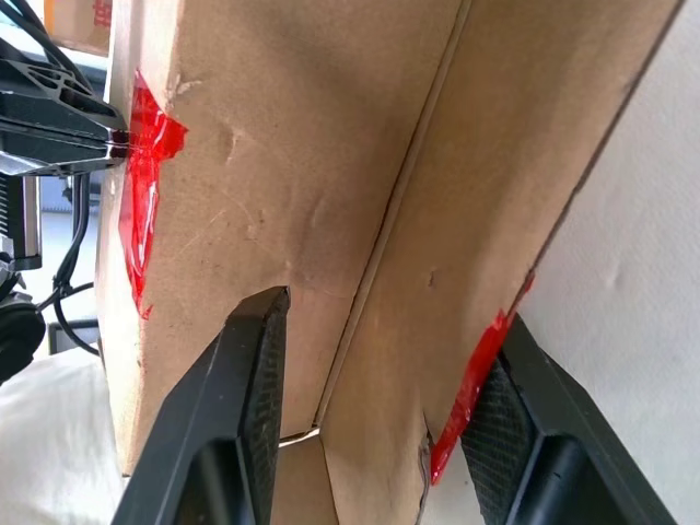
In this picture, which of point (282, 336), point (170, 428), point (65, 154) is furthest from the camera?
point (65, 154)

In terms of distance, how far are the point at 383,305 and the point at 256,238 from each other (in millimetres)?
37

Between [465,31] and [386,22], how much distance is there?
0.016 meters

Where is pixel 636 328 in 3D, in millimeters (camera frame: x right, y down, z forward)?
(54, 12, 77)

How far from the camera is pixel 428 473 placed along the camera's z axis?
73 millimetres

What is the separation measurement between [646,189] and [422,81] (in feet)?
0.158

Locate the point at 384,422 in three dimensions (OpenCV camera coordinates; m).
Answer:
(0.010, 0.036, 0.098)

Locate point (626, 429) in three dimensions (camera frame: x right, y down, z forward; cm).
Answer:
(5.3, 3.1, 7.9)

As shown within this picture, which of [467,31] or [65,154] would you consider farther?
[65,154]

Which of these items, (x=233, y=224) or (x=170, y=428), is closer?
(x=170, y=428)

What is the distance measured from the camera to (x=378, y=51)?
8.4 cm

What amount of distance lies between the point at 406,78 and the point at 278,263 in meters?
0.050

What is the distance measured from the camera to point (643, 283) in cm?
7.6

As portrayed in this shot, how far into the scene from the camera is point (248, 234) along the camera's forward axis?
94 mm

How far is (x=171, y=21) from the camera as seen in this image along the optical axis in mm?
68

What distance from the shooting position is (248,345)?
71mm

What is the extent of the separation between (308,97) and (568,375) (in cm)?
6.7

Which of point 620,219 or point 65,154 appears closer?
point 620,219

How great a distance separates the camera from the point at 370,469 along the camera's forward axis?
112 millimetres

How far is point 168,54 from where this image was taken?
0.228 ft

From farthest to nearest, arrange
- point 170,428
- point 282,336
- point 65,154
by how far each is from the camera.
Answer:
point 65,154 → point 282,336 → point 170,428

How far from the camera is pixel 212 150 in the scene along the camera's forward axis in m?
0.079

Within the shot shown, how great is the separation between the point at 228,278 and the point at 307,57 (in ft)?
0.160
